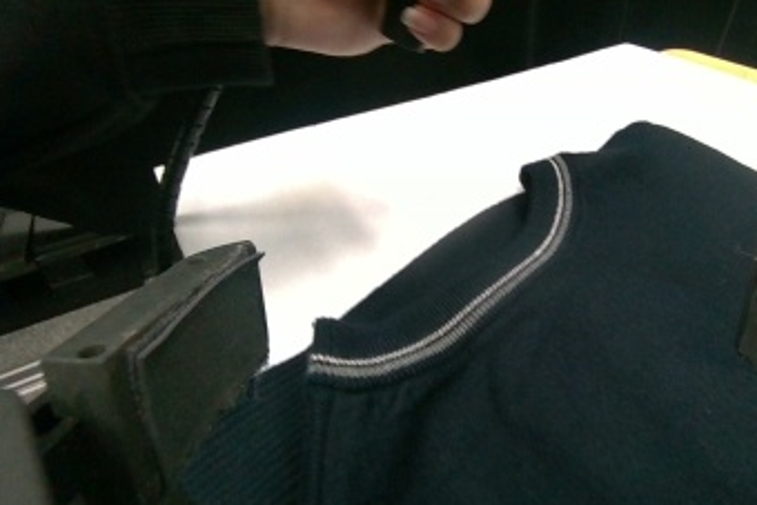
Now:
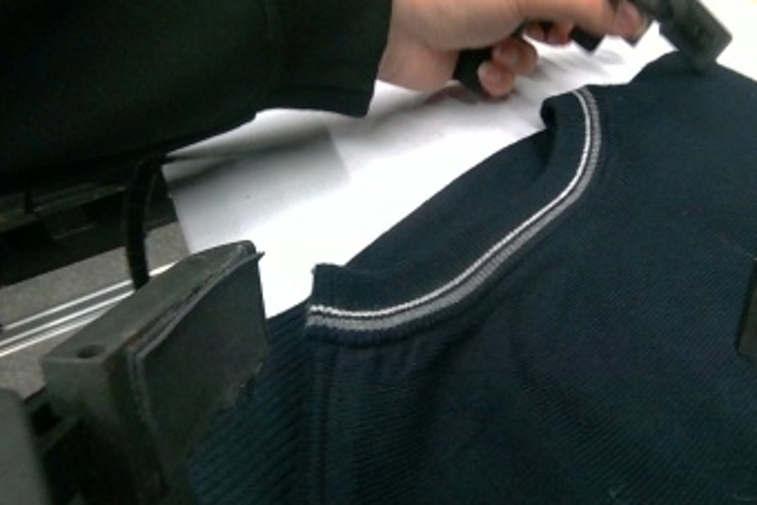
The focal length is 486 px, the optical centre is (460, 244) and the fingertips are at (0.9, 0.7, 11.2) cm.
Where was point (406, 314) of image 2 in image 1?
[395, 363]
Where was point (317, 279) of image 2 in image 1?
[317, 331]
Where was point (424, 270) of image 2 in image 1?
[411, 322]
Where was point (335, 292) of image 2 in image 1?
[333, 343]
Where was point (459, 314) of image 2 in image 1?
[442, 362]
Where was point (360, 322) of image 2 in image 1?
[355, 369]
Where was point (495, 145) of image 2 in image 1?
[478, 206]
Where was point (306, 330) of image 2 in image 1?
[307, 376]
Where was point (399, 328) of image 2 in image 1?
[389, 374]
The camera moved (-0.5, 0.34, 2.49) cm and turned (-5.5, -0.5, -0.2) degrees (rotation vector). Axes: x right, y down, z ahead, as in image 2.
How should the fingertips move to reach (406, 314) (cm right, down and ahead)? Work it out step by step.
Match in image 1: (395, 363)
Lens distortion: small
With the camera's turn undone = (395, 363) rotated by (5.5, 0.5, 0.2) degrees = (400, 314)
Shift in x = 400 - 406 = -6 px, too small to triangulate
Depth: about 15.6 cm
Right of the camera = (x - centre x) * depth / focal length = (406 - 460) * 15.6 / 486 = -1.7 cm
Down from the camera = (y - centre y) * depth / focal length = (314 - 244) * 15.6 / 486 = 2.2 cm
From the fingertips = (right, down, depth) - fingertips = (-1.7, 2.2, 15.6) - (0.9, 0.7, 11.2) = (-2.6, 1.5, 4.4) cm
Between the fingers? no
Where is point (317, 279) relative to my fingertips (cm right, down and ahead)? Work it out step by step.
Match in image 1: (317, 331)
Lens distortion: small
With the camera's turn undone = (317, 331) rotated by (5.5, 0.5, 0.2) degrees = (323, 283)
Shift in x = 323 - 317 = 6 px, too small to triangulate
Depth: about 15.2 cm
Right of the camera = (x - centre x) * depth / focal length = (317 - 460) * 15.2 / 486 = -4.5 cm
Down from the camera = (y - centre y) * depth / focal length = (279 - 244) * 15.2 / 486 = 1.1 cm
From the fingertips = (right, down, depth) - fingertips = (-4.5, 1.1, 15.2) - (0.9, 0.7, 11.2) = (-5.4, 0.4, 4.0) cm
Between the fingers? no
